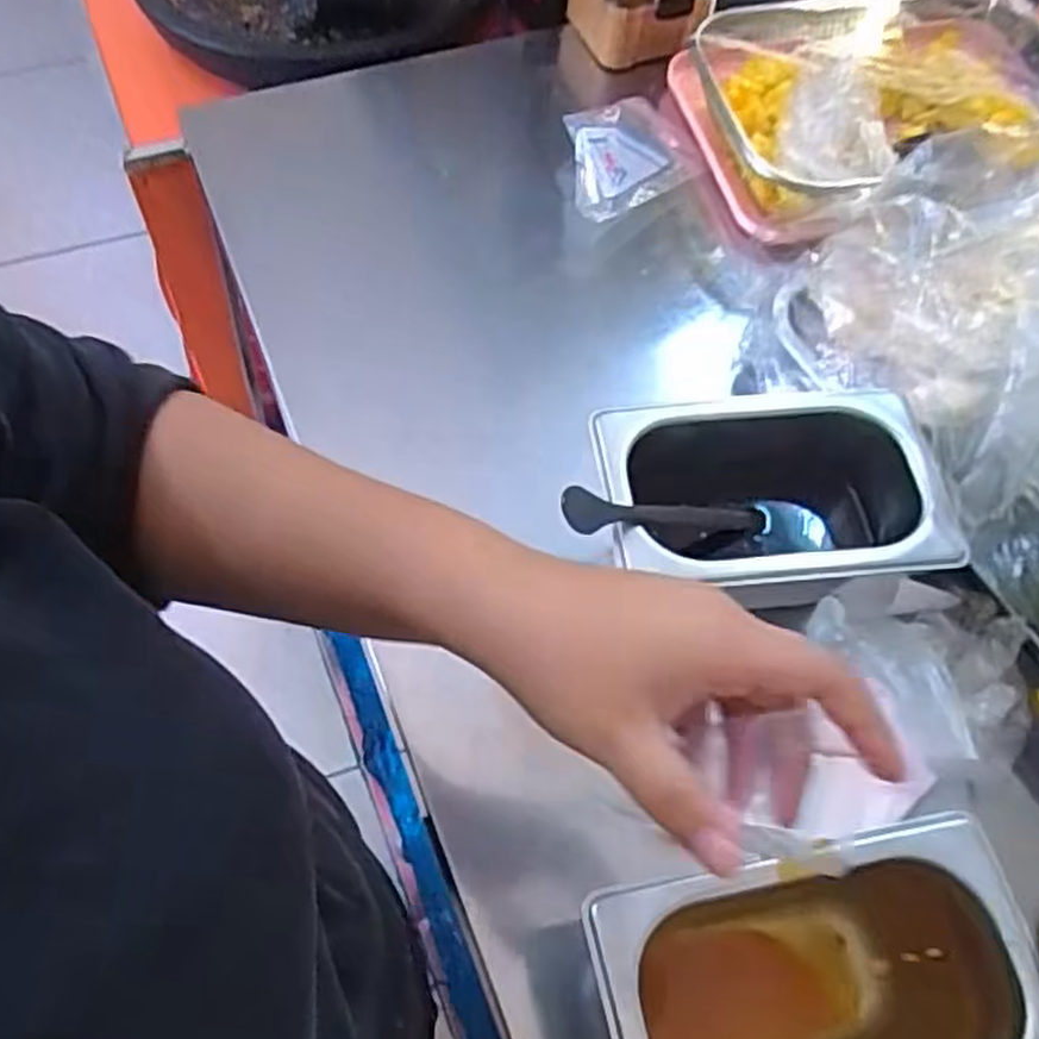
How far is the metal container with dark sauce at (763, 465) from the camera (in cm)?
49.0
